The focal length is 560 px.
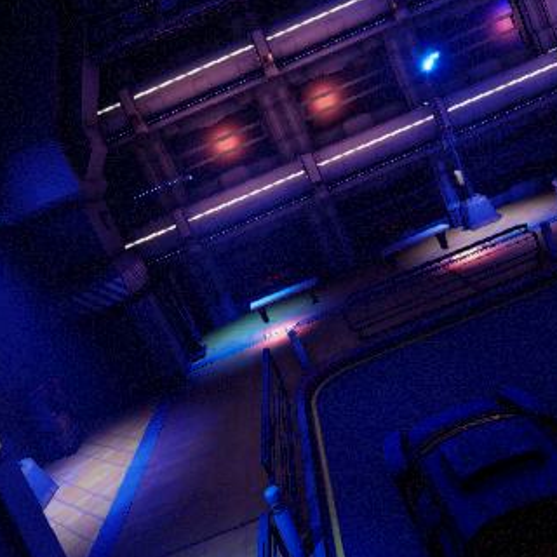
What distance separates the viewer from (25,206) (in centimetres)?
1643

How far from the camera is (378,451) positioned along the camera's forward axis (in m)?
9.84

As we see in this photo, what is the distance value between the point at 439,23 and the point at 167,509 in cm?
1824

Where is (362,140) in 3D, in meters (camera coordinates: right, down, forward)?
(3.00, -4.99, 19.54)

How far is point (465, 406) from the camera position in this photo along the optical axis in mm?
7477

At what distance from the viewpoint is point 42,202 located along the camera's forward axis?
53.8 ft

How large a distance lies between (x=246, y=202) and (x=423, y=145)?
267 inches

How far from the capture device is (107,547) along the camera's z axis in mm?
10127

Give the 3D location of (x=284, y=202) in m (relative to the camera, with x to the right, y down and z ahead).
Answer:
(0.22, -2.86, 20.37)

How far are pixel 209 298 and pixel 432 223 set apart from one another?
29.5 feet

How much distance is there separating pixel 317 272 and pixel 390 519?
13.9 m

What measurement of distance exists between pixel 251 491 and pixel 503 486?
5560mm

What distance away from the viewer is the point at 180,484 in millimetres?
11204

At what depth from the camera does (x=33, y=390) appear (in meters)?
14.9

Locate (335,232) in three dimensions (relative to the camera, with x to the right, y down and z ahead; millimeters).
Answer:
(2135, -1825, 21037)

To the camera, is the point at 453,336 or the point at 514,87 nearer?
the point at 453,336

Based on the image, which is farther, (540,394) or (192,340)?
(192,340)

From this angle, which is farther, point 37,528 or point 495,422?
point 37,528

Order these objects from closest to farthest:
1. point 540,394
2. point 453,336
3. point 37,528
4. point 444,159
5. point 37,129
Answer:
point 37,528 < point 540,394 < point 453,336 < point 37,129 < point 444,159

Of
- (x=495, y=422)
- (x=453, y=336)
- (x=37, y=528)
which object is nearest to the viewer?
(x=495, y=422)

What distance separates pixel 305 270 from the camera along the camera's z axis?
71.5ft

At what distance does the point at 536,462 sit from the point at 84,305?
14426 millimetres

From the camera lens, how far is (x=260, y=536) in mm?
6575
